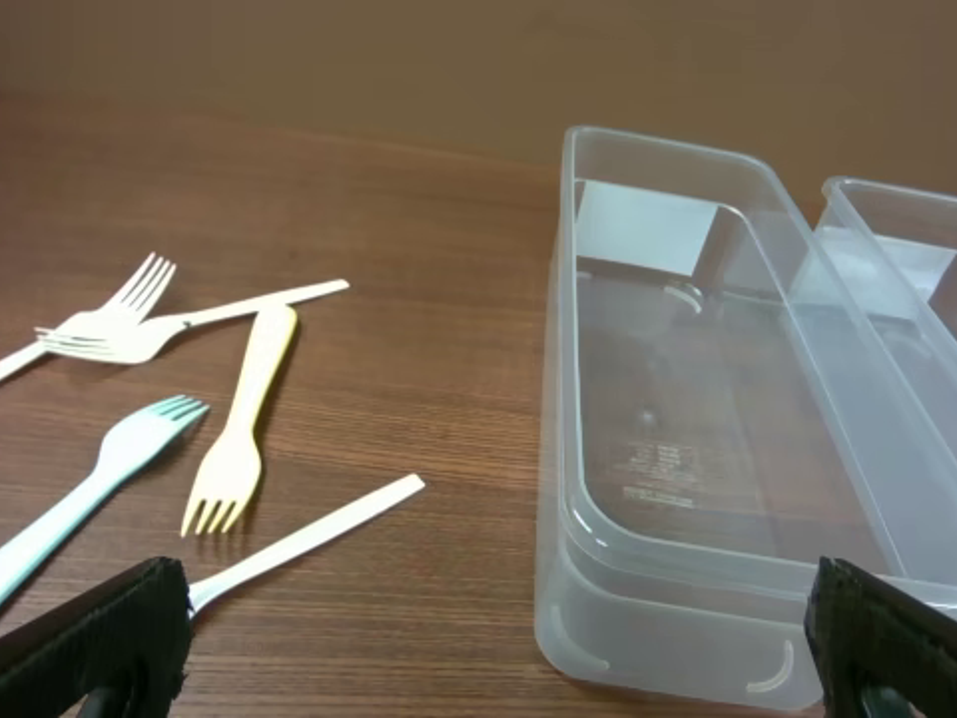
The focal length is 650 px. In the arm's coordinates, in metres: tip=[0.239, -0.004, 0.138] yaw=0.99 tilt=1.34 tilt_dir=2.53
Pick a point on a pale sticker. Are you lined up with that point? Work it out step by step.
Pale sticker: at (644, 226)
Spot straight below the gripper: below the picture
Error right in the picture ~ 0.113 m
Error up in the picture ~ 0.344 m
Picture right, in the arm's axes = (cos(yaw), sin(yaw)) = (cos(0.99), sin(0.99)) = (0.549, 0.836)
Picture up, in the arm's axes = (-sin(yaw), cos(yaw)) = (-0.836, 0.549)
Move = error right * picture right + error up * picture up = 0.113 * (0.549, 0.836) + 0.344 * (-0.836, 0.549) = (-0.226, 0.283) m
Target = tip + move = (0.239, -0.004) + (-0.226, 0.283) = (0.013, 0.279) m
Distance to move = sqrt((-0.226)**2 + 0.283**2) = 0.362 m
Lined up (within 0.02 m)? 0.362 >= 0.02, so no
